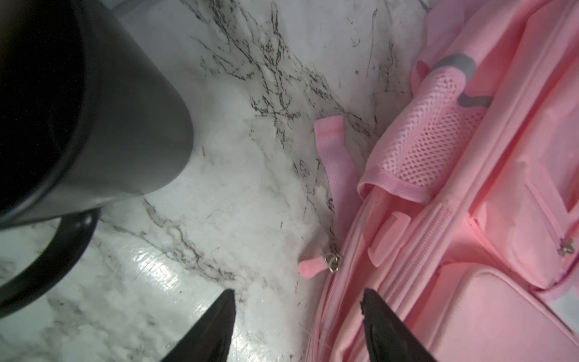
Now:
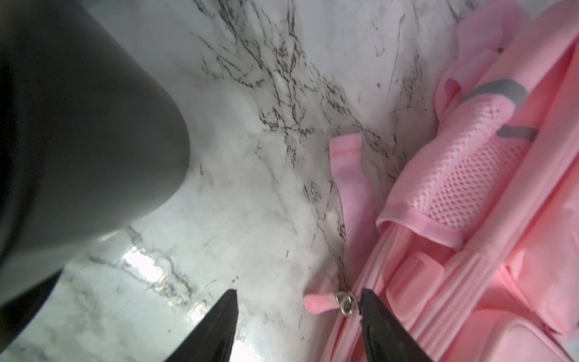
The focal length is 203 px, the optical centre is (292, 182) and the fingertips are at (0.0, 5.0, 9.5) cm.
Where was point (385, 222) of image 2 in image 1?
[364, 188]
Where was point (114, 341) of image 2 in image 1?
[135, 299]
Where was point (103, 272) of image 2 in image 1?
[125, 239]
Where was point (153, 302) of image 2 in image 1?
[167, 265]
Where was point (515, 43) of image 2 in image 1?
[469, 23]
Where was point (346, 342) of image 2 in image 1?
[334, 295]
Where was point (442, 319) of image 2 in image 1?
[412, 262]
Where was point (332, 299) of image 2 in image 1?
[321, 261]
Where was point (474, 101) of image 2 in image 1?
[431, 74]
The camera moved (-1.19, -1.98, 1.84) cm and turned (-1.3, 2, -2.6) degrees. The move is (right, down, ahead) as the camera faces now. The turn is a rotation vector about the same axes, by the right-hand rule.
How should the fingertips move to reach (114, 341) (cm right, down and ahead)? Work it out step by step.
Same point in image 1: (135, 299)
Lens distortion: small
Without the rotation = (135, 299) rotated by (1.3, -2, 2.6) degrees = (120, 289)
Parallax in y = 289 - 341 = -52 px
Pixels from centre = 289 - 182 = 107 px
Depth = (focal length * move down - pixels from centre * move ahead) / parallax = (203 * (-1.98) - 107 * 1.84) / (-52) = (-401.94 - 196.88) / (-52) = -598.82 / (-52) = 11.5 cm
Right of the camera: about -10.2 cm
Down from the camera: about 8.5 cm
Offset = (right, down, depth) - fingertips = (-10.2, 8.5, 11.5) - (0.0, 5.0, 9.5) = (-10.2, 3.5, 2.0) cm
Would the fingertips close on that exact spot? no
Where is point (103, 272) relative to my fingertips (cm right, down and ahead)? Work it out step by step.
Same point in image 1: (125, 239)
Lens distortion: small
Without the rotation = (125, 239) rotated by (1.3, -2, 2.6) degrees = (111, 228)
Parallax in y = 228 - 272 = -44 px
Pixels from centre = 228 - 182 = 46 px
Depth = (focal length * move down - pixels from centre * move ahead) / parallax = (203 * (-1.98) - 46 * 1.84) / (-44) = (-401.94 - 84.64) / (-44) = -486.58 / (-44) = 11.1 cm
Right of the camera: about -10.4 cm
Down from the camera: about 4.7 cm
Offset = (right, down, depth) - fingertips = (-10.4, 4.7, 11.1) - (0.0, 5.0, 9.5) = (-10.4, -0.3, 1.6) cm
Would the fingertips close on that exact spot? no
